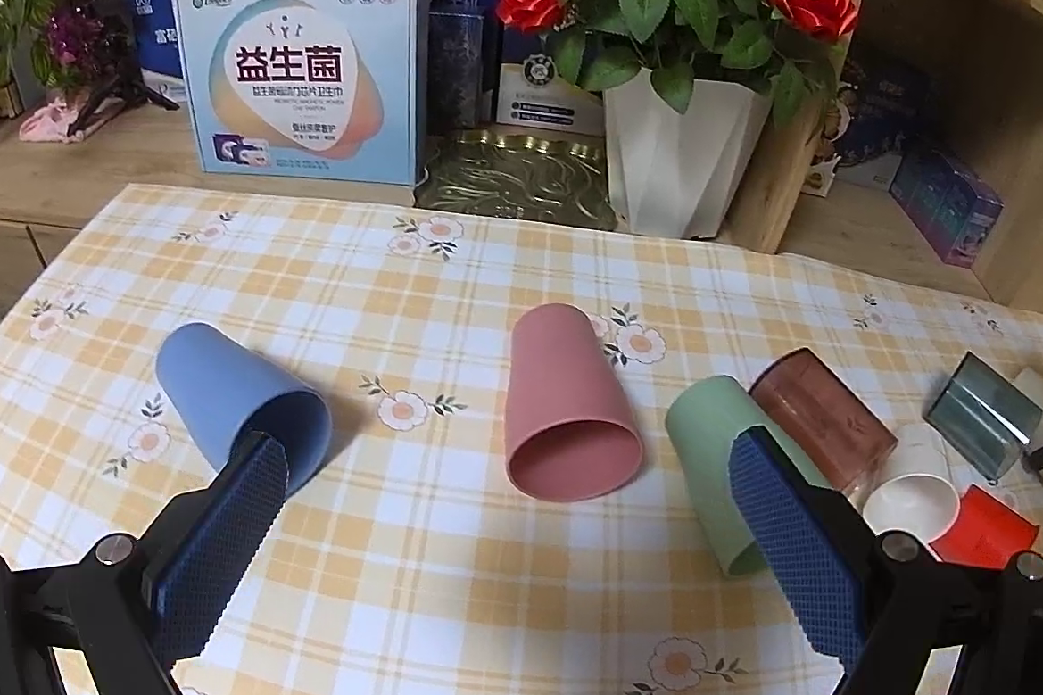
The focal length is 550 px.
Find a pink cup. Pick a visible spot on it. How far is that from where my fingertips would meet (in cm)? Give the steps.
Where the fingertips would meet: at (504, 419), depth: about 13.1 cm
Pink cup: at (567, 406), depth: about 25.6 cm
Forward = object depth - fingertip depth = 25.6 - 13.1 = 12.5 cm
Right of the fingertips: about 3.0 cm
Down from the fingertips: about 2.8 cm
Straight-line distance = sqrt(forward^2 + right^2 + down^2) = sqrt(12.5^2 + 3.0^2 + 2.8^2) = 13.2 cm
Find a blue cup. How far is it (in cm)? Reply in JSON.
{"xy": [237, 397], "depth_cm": 23.8}
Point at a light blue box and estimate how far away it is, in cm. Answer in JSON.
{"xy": [304, 76], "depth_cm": 50.7}
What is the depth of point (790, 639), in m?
0.219
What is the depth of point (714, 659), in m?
0.214
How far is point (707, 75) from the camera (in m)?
0.390
